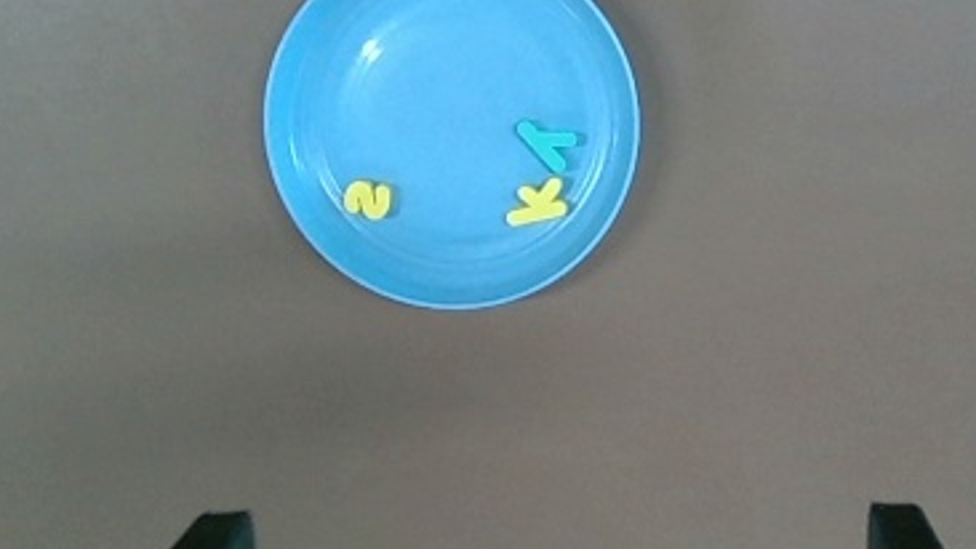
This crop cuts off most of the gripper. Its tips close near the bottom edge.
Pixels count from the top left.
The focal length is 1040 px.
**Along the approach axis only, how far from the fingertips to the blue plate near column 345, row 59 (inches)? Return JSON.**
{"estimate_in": 15.8}

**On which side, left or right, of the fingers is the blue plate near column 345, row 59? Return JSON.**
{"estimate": "left"}

